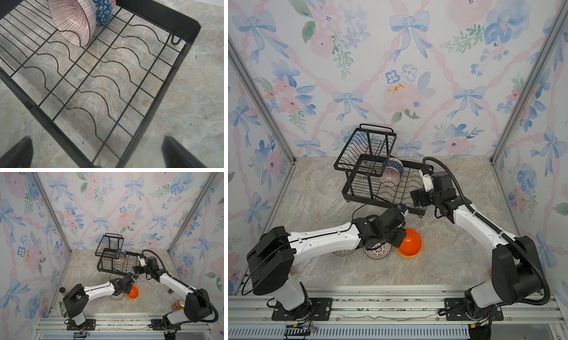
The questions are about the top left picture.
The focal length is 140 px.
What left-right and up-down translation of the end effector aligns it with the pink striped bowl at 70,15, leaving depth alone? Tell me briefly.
Go 2.3 inches to the left and 1.7 inches up.
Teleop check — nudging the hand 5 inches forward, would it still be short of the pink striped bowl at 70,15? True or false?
true
